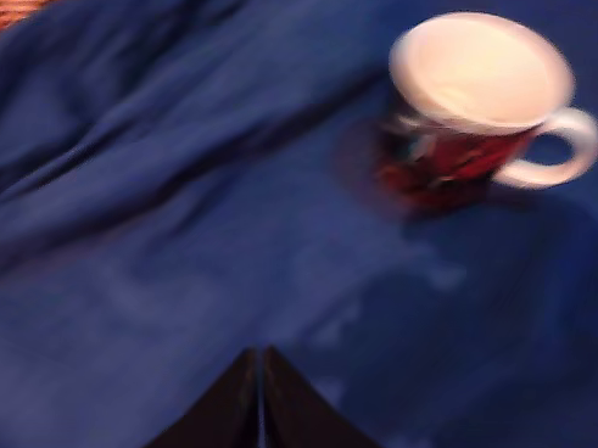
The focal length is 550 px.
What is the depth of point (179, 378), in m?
0.26
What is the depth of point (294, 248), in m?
0.30
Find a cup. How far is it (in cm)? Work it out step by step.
Location: (482, 84)
Opposite edges: (461, 12), (495, 181)
Apparent span = sqrt((495 - 461)^2 + (181 - 12)^2) = 172 px
Physical span ≈ 9.1 cm
Depth = focal length * physical span / apparent span = 550 * 9.1 / 172 = 29.1 cm
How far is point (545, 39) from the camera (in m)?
0.37
